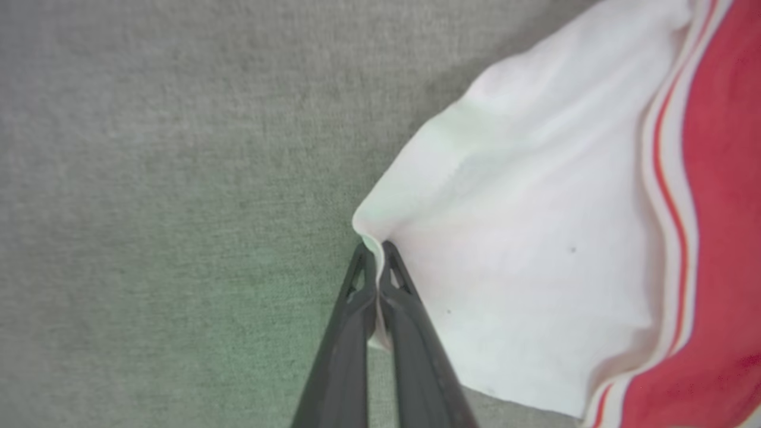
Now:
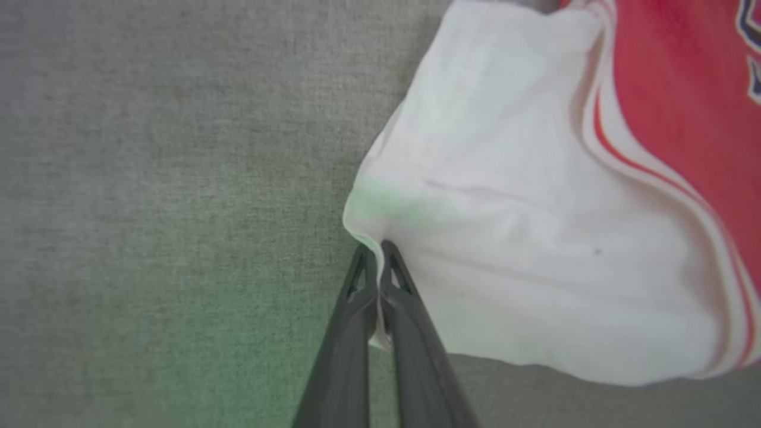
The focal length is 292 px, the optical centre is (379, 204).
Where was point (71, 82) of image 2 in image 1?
[148, 274]
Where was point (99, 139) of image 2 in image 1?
[186, 322]
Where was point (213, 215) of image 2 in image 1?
[293, 370]
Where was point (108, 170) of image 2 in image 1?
[199, 347]
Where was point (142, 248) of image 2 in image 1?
[238, 401]
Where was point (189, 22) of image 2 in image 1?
[250, 208]
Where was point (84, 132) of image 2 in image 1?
[171, 317]
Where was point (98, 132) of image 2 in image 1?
[184, 317]
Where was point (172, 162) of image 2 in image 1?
[254, 335]
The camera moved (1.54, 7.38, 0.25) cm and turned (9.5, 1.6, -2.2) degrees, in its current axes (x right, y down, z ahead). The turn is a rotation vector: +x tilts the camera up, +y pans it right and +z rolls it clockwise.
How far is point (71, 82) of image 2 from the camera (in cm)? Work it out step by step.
In image 1: (148, 274)
Lens distortion: too large to triangulate
Depth ~ 8.5 cm
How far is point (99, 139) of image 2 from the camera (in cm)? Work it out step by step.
In image 1: (186, 322)
Lens distortion: too large to triangulate
Depth ~ 8.6 cm
